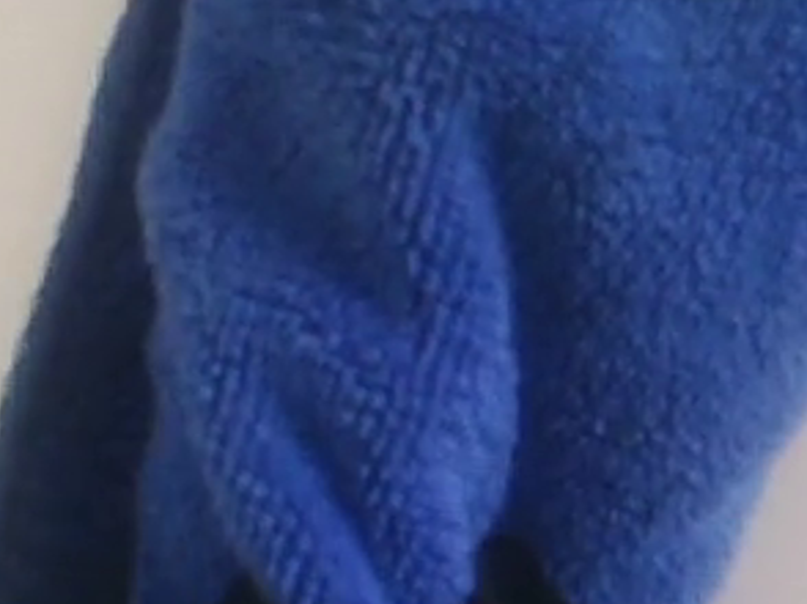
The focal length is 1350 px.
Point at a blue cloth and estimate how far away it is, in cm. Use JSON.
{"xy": [544, 94], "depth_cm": 11.5}
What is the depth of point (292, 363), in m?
0.111
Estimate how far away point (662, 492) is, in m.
0.119
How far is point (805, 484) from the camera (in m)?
0.138
